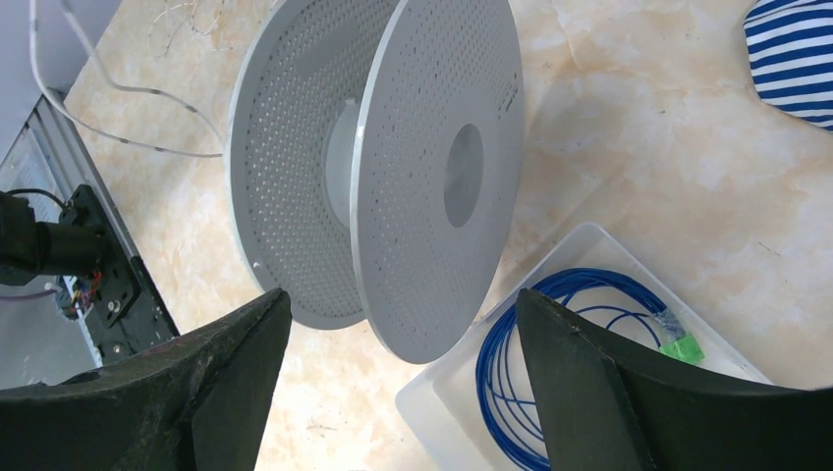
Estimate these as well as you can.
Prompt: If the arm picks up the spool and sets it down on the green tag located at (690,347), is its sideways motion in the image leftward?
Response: no

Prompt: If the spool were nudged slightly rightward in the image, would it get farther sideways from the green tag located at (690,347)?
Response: no

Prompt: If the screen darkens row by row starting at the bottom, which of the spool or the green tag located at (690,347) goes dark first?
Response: the green tag

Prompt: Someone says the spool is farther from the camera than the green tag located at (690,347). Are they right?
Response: no

